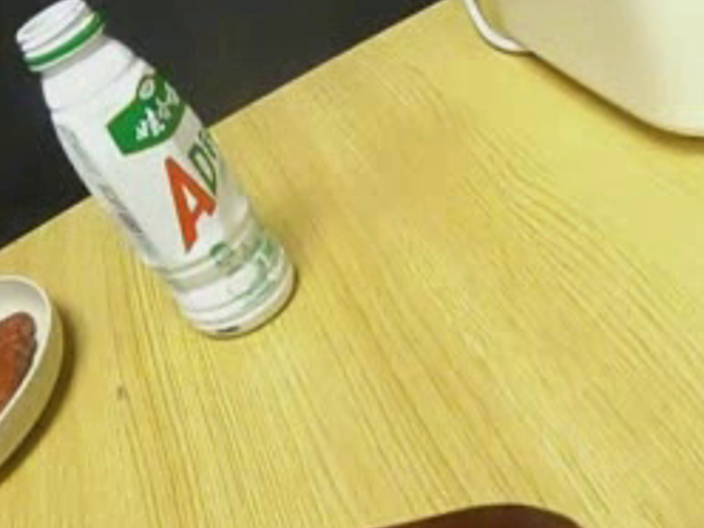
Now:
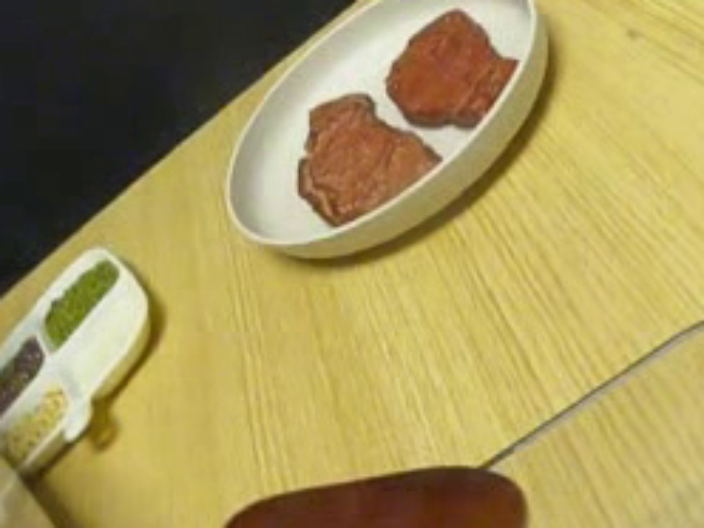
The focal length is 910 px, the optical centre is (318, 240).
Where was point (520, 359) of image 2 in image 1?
out of view
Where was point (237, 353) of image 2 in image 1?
out of view
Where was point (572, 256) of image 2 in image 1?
out of view
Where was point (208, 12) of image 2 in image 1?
out of view
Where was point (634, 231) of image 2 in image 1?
out of view
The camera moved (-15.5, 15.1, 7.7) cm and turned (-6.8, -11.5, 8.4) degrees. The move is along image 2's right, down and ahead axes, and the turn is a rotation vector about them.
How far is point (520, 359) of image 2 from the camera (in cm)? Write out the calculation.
In image 1: out of view, so can't triangulate
Depth by eye ≈ 34.3 cm
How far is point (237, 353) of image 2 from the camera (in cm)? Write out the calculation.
In image 1: out of view, so can't triangulate
Depth by eye ≈ 47.5 cm
